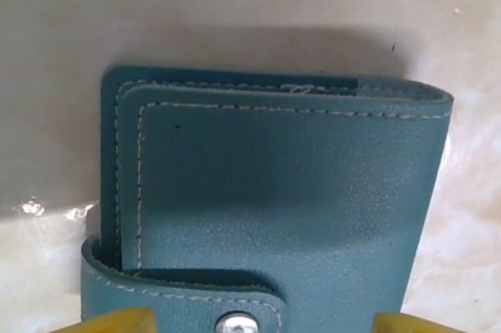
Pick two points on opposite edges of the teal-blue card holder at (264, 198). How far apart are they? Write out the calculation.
True size: about 7.4 cm
Edge pixels: (82, 255), (409, 271)
Apparent size = sqrt((409 - 82)^2 + (271 - 255)^2) = 327 px
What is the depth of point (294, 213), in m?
0.104
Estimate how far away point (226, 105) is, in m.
0.095
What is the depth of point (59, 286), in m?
0.123
